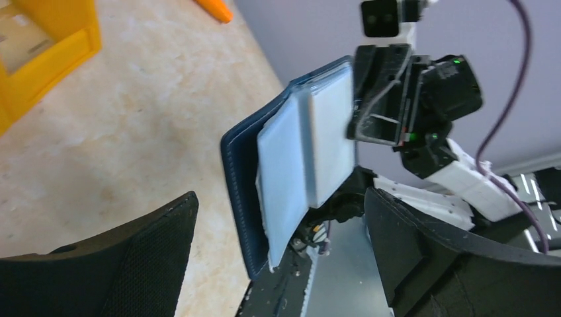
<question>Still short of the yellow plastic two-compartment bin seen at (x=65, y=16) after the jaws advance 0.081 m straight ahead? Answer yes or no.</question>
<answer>yes</answer>
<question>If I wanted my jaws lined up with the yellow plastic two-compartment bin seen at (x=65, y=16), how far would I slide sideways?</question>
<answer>left: 19.8 cm</answer>
